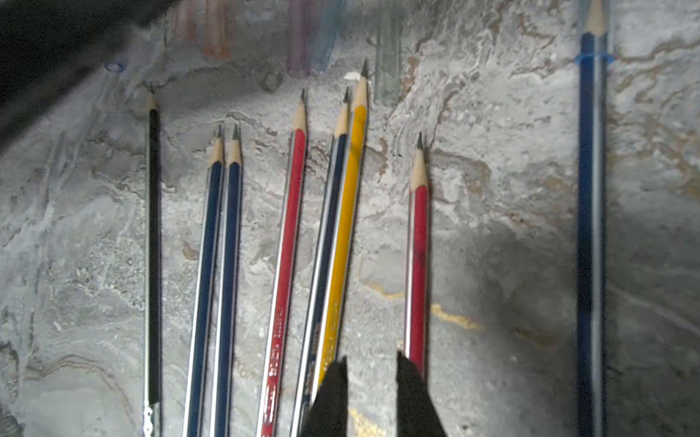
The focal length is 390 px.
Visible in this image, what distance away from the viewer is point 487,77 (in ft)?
0.427

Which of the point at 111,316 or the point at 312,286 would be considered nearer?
the point at 312,286

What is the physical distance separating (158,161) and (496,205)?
0.200m

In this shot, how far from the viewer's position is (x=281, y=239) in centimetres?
17.2

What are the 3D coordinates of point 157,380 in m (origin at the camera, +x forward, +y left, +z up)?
(0.220, 0.097, -0.075)

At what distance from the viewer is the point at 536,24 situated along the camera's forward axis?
0.398 ft

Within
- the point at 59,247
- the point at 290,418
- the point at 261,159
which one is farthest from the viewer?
the point at 59,247

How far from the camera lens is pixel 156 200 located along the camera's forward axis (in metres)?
0.235

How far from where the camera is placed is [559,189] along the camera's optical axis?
0.383 ft

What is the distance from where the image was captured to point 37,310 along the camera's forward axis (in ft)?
1.019

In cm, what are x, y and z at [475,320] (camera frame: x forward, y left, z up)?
(13.0, -4.1, -3.0)

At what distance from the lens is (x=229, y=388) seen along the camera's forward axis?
0.628 ft

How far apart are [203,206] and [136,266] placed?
0.236ft

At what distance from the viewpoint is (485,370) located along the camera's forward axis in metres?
0.128

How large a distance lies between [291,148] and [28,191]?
0.957 ft

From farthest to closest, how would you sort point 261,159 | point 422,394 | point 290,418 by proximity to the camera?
point 261,159
point 290,418
point 422,394

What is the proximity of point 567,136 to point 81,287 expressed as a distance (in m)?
0.298

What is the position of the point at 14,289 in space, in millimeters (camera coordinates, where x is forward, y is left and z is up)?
(338, 263, -50)

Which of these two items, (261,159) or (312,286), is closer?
(312,286)

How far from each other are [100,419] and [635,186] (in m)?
0.288

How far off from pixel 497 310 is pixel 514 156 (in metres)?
0.047

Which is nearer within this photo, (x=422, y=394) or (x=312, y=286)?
(x=422, y=394)

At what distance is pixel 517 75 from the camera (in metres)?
0.125
